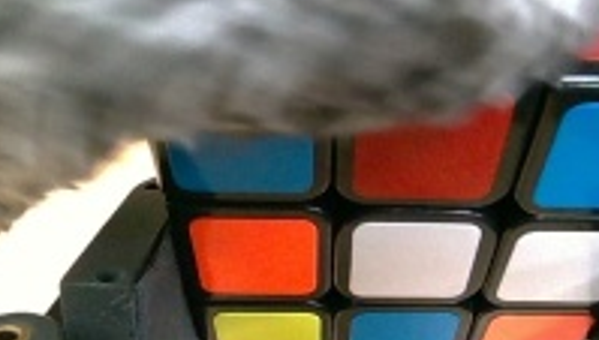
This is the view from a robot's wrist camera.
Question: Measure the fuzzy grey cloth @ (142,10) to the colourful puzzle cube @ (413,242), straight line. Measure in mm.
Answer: ~47 mm

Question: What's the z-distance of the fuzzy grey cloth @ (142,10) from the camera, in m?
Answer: ~0.051 m

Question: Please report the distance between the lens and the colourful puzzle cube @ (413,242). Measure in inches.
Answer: ~3.3 in

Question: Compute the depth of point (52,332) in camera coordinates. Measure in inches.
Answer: ~2.8 in

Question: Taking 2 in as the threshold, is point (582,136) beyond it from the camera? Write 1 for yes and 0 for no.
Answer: 1

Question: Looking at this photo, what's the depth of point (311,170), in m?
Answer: ~0.075 m

